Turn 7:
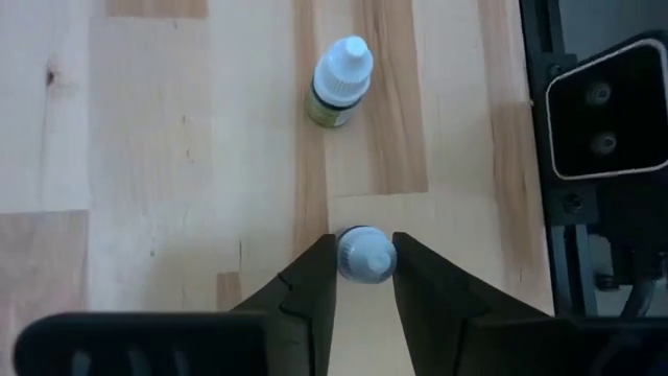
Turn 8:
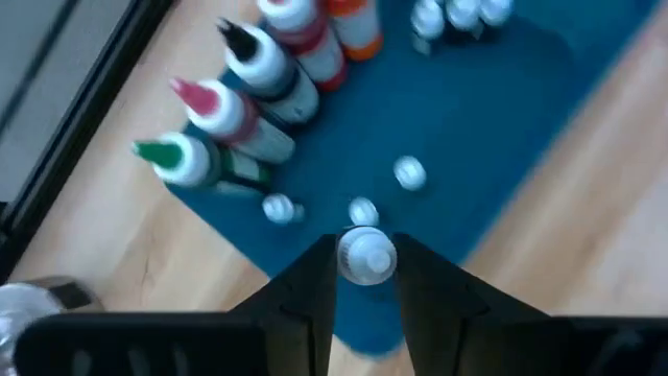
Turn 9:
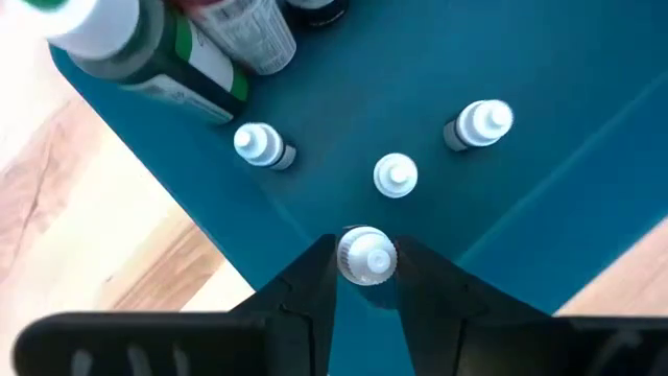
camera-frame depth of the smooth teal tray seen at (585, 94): 16.1 cm
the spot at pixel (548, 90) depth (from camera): 16.2 cm
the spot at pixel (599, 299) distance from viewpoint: 16.1 cm
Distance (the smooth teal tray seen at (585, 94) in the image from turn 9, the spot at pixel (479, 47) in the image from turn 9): 5.5 cm
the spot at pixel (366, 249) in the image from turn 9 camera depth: 9.3 cm
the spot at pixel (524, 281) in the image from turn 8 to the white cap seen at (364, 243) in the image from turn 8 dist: 18.2 cm
